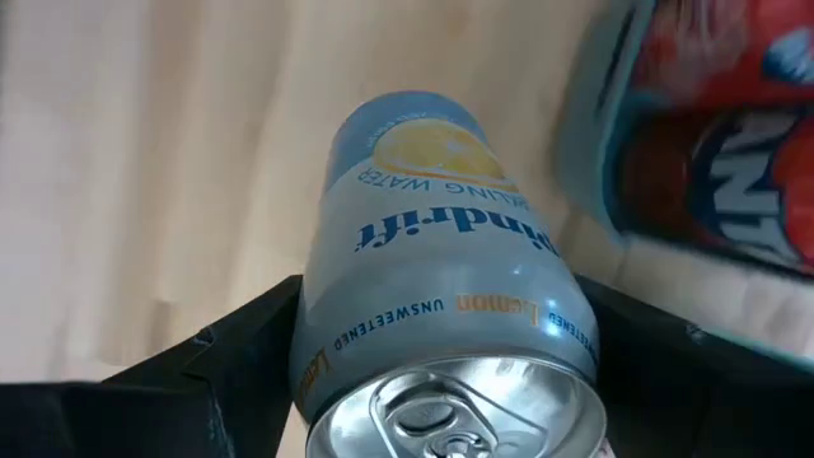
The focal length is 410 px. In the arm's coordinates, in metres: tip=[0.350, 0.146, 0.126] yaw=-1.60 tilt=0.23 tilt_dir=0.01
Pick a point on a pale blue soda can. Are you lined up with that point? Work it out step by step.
Pale blue soda can: at (439, 274)
Where the gripper would land: (446, 297)
Offset right in the picture ≈ -0.003 m
Offset up in the picture ≈ 0.014 m
Picture right, in the arm's axes = (cos(yaw), sin(yaw)) = (cos(-1.60), sin(-1.60)) = (-0.029, -1.000)
Picture up, in the arm's axes = (-sin(yaw), cos(yaw)) = (1.000, -0.029)
Move = offset right × picture right + offset up × picture up = -0.003 × (-0.029, -1.000) + 0.014 × (1.000, -0.029) = (0.014, 0.003) m
Goal = tip + move = (0.350, 0.146) + (0.014, 0.003) = (0.364, 0.149) m
Length of the move = √(0.014² + 0.003²) = 0.014 m
Lined up (within 0.02 m)? 0.014 < 0.02, so yes
